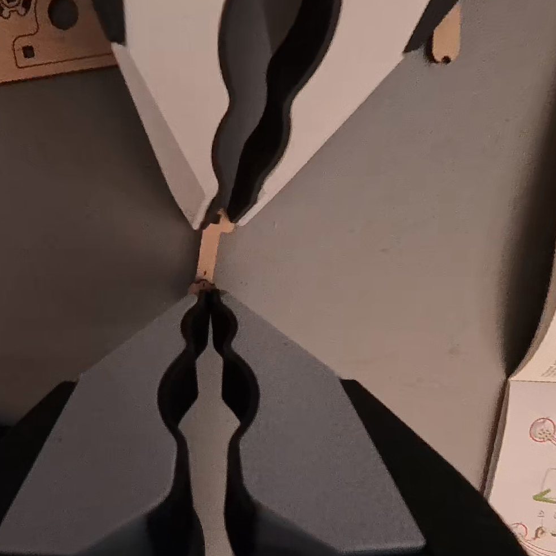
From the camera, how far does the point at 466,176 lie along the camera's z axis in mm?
175

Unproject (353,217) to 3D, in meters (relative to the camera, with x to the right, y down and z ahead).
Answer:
(0.025, -0.019, 0.170)

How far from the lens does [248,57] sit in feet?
0.517

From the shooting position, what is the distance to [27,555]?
0.180ft

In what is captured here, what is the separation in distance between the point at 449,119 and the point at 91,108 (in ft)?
0.393

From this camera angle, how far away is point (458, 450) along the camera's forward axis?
0.186 m

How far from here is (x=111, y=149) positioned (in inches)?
6.03

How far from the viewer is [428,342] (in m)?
0.179

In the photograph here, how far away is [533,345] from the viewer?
176mm

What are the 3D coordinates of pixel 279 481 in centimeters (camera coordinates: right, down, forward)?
(0.0, 3.4, 7.1)

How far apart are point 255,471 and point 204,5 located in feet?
0.278

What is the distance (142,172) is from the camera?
15.6cm

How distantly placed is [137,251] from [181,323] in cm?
5.5

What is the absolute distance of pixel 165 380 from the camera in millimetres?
92

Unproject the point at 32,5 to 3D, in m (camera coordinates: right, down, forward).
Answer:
(-0.077, -0.083, 0.142)
